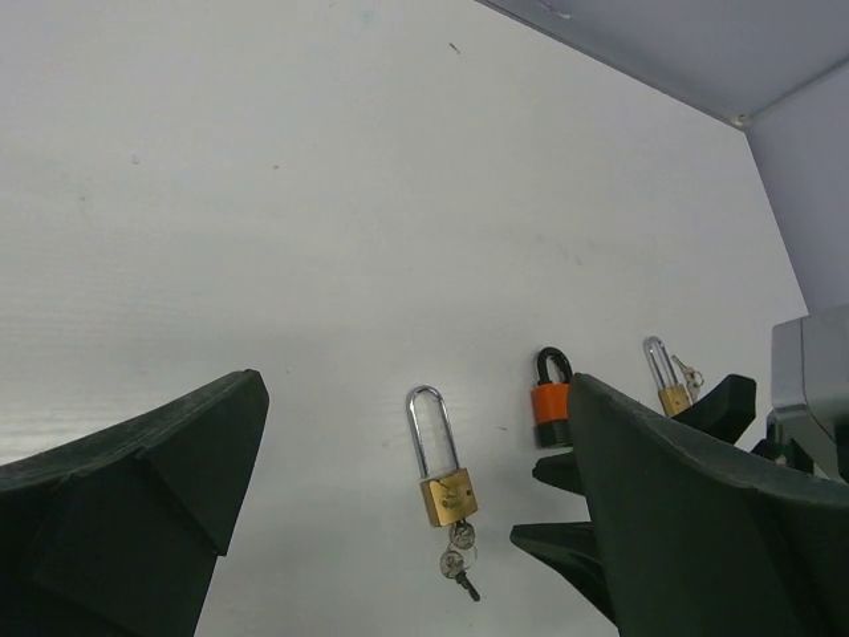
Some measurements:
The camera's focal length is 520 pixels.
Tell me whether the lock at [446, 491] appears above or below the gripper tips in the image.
below
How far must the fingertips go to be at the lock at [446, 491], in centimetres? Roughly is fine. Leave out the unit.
17
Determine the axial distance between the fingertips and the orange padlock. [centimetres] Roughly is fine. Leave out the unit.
11
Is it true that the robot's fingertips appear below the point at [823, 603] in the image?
no
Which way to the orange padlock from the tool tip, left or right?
right
